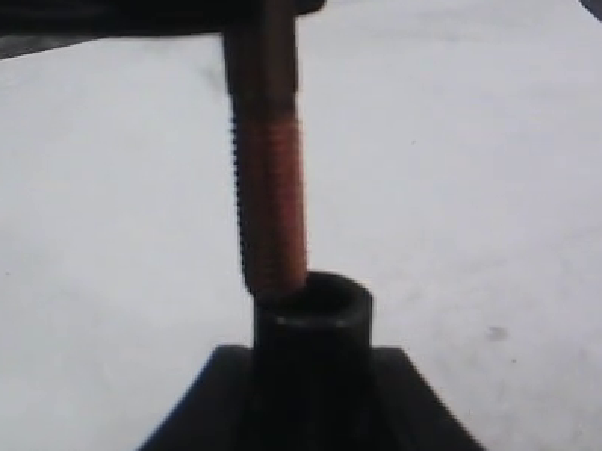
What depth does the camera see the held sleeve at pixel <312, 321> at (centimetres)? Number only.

10.4

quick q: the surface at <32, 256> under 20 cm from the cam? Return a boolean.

false

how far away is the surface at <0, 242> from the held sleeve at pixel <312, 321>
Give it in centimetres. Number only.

38.3

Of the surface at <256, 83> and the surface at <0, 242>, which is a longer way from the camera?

surface at <0, 242>

